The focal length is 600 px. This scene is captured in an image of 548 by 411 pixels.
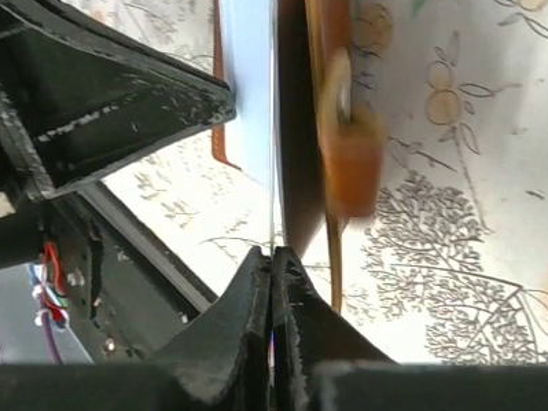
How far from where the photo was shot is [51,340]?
1.729 ft

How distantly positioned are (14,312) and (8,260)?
0.707ft

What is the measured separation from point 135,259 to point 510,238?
0.26 m

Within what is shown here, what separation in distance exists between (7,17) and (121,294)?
243mm

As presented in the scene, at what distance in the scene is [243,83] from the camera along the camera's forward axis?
230 millimetres

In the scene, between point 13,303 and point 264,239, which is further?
point 13,303

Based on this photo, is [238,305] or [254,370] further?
[238,305]

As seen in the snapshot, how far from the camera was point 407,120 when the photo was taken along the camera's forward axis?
198 mm

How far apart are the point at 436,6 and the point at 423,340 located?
0.372ft

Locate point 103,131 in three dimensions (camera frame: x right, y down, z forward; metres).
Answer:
(-0.066, -0.029, 0.231)

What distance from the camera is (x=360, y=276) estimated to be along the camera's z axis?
0.23 m

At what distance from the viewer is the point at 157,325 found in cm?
37.2

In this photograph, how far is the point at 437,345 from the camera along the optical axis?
20.7 centimetres

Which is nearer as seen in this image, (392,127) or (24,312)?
(392,127)

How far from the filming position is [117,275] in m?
0.41

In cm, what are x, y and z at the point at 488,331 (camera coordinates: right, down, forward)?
(6.8, 4.0, 19.0)

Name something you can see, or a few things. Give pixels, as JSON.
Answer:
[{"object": "card holder", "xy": [257, 55]}]

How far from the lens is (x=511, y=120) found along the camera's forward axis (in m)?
0.17
